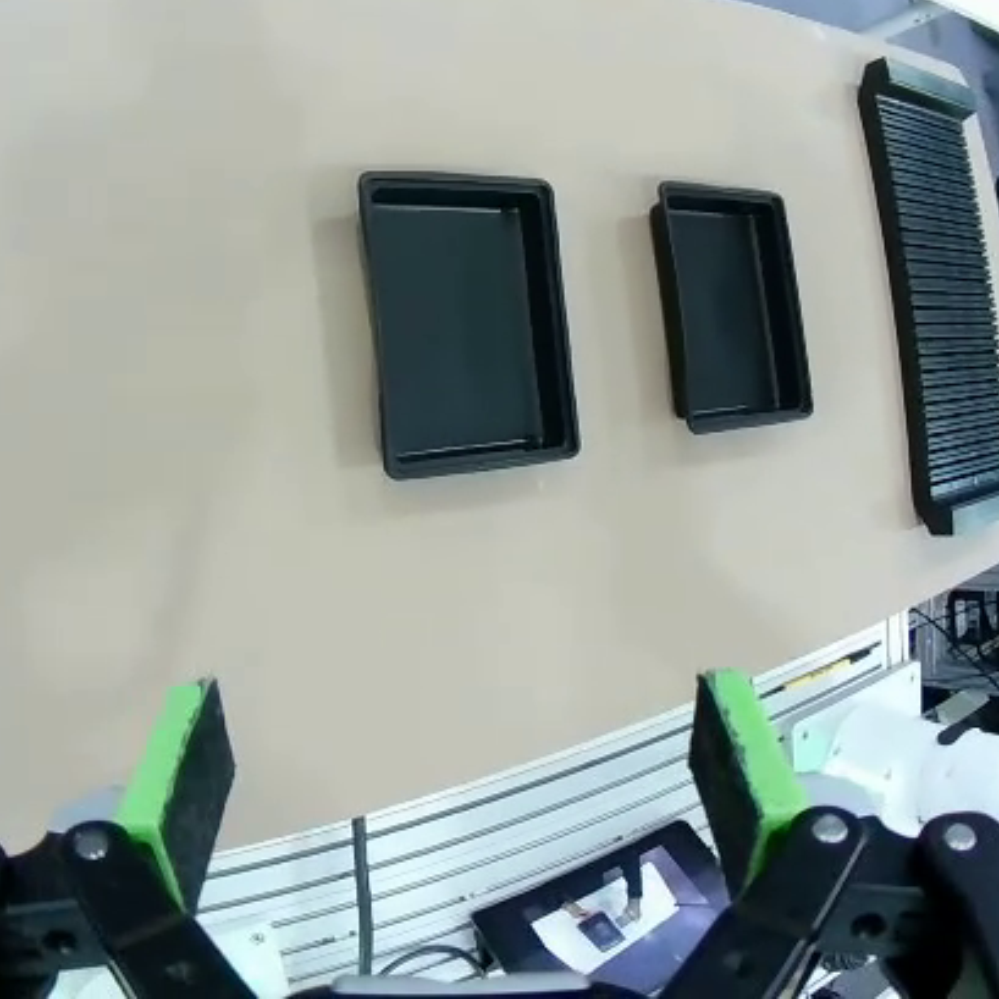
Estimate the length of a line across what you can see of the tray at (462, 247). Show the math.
True span: about 12.8 cm
Edges: (375, 327), (562, 310)
Span in the image = sqrt((562 - 375)^2 + (327 - 310)^2) = 188 px
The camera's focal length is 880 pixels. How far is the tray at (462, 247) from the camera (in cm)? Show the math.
Depth = focal length * true span / span in the image = 880 * 12.8 / 188 = 59.9 cm
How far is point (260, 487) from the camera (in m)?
0.512
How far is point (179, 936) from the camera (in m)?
0.083
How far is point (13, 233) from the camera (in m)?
0.452
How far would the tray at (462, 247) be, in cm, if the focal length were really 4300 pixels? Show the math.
Depth = focal length * true span / span in the image = 4300 * 12.8 / 188 = 292.8 cm
